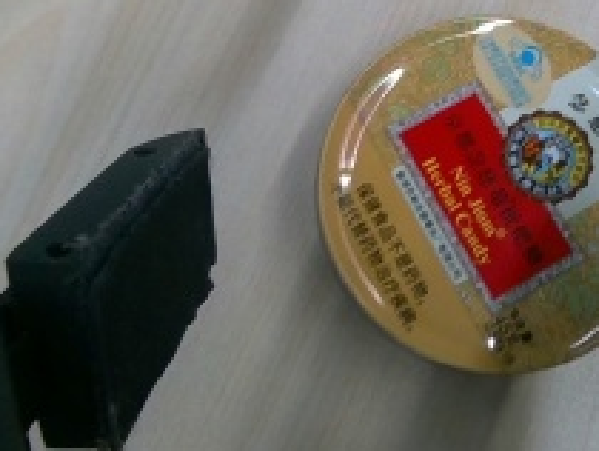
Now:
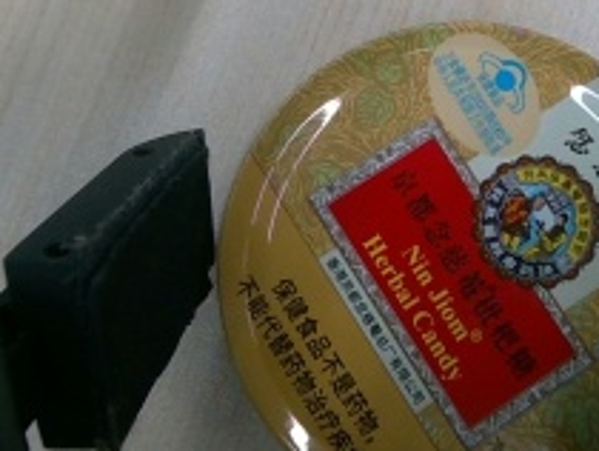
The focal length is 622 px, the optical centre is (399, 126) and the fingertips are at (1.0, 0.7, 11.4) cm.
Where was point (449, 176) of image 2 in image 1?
[486, 120]
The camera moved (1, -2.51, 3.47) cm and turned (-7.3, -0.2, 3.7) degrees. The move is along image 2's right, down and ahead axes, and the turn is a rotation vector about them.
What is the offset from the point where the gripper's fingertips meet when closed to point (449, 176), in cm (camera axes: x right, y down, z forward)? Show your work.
Match in image 1: (486, 120)
Lens distortion: small
With the camera's turn undone = (486, 120) rotated by (7.3, 0.2, -3.7) degrees = (486, 34)
Parallax in y = 34 - 176 = -142 px
Pixels from centre = 34 - 126 = -92 px
Depth = (focal length * move down - pixels from centre * move ahead) / parallax = (622 * (-2.51) - (-92) * 3.47) / (-142) = (-1561.22 - (-319.24)) / (-142) = -1241.98 / (-142) = 8.7 cm
Right of the camera = (x - centre x) * depth / focal length = (449 - 399) * 8.7 / 622 = 0.7 cm
Down from the camera = (y - centre y) * depth / focal length = (176 - 126) * 8.7 / 622 = 0.7 cm
From the fingertips = (right, down, depth) - fingertips = (0.7, 0.7, 8.7) - (1.0, 0.7, 11.4) = (-0.3, 0.0, -2.7) cm
Is that point where the fingertips would close? yes
